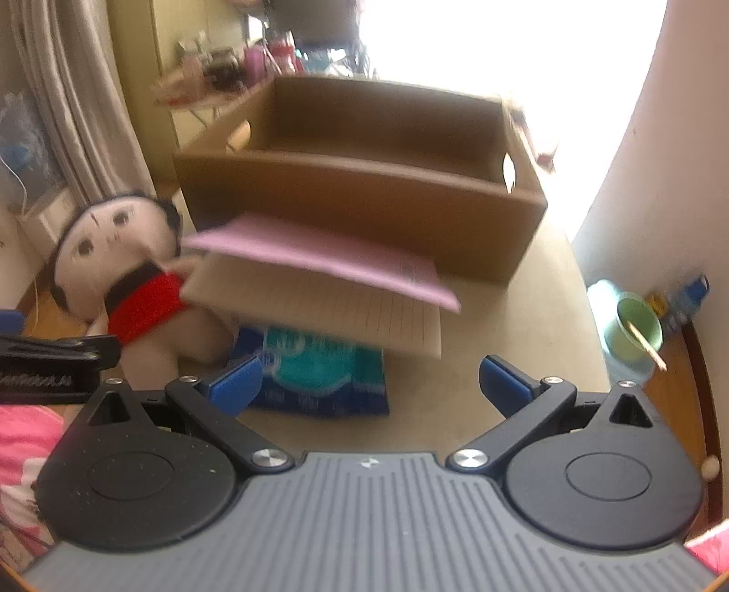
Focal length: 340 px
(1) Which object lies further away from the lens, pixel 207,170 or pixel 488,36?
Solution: Pixel 488,36
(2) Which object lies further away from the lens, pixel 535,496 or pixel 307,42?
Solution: Pixel 307,42
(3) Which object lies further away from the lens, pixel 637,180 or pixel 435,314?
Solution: Pixel 637,180
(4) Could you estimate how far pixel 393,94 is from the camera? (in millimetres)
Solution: Roughly 479 mm
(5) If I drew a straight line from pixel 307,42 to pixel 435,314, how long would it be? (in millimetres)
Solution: Roughly 1486 mm
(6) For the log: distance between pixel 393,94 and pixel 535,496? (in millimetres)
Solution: Roughly 550 mm
